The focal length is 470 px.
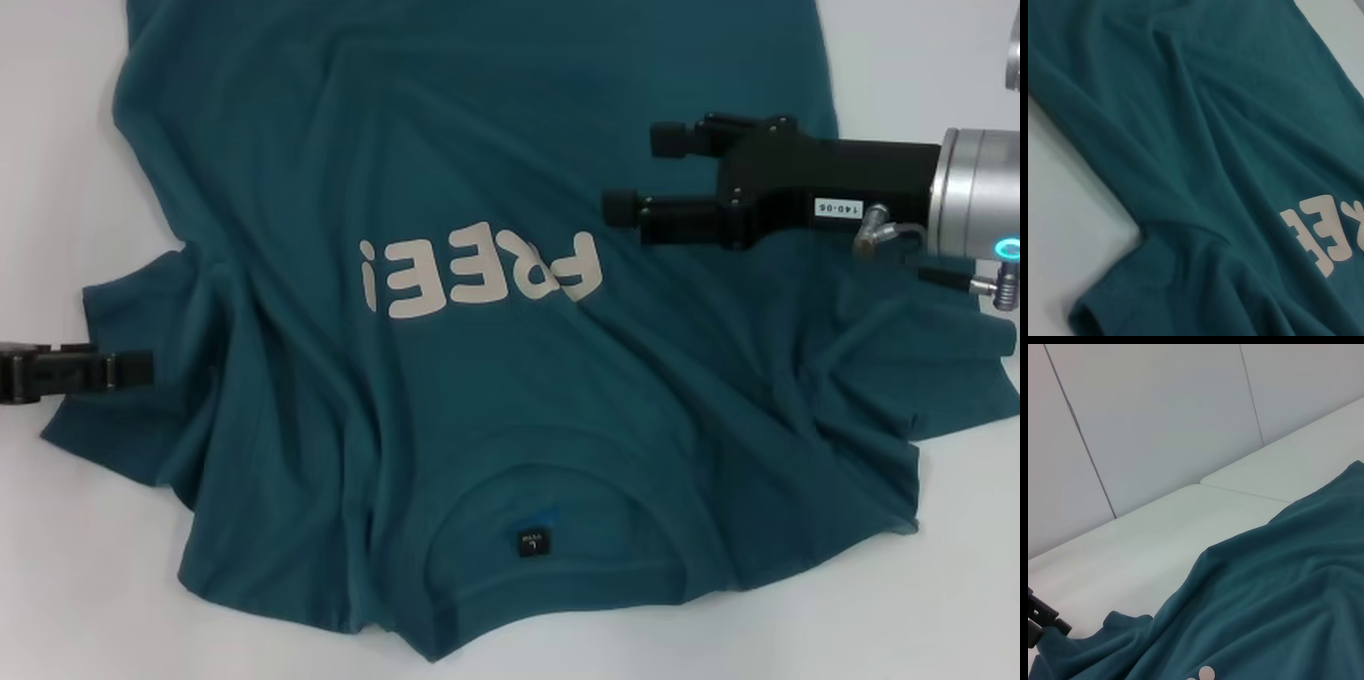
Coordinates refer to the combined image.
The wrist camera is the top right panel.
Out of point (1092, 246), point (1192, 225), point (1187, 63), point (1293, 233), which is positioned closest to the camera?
point (1092, 246)

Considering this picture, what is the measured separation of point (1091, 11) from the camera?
13.18 inches

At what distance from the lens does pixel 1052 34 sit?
0.959 ft

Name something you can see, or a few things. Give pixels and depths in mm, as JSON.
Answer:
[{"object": "lettering", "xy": [1333, 234], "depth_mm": 379}]

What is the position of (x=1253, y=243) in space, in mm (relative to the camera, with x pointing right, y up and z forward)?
(36, -47, 298)

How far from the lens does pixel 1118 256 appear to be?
23.2 cm

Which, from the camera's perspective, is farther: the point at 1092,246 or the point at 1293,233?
the point at 1293,233

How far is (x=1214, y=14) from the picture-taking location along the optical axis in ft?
1.570

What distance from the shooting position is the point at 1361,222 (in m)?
0.398

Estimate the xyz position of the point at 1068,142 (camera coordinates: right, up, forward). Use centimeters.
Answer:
(-7.0, 1.4, 25.4)

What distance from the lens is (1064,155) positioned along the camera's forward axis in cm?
24.7

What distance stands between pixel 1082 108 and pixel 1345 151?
30.9 centimetres

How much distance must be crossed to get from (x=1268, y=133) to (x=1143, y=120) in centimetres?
13.9

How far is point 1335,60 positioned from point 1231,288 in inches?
18.34

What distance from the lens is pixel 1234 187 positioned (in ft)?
1.063

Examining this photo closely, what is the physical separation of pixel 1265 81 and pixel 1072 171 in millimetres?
269

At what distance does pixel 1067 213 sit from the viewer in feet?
0.744

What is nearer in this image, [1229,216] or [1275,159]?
[1229,216]
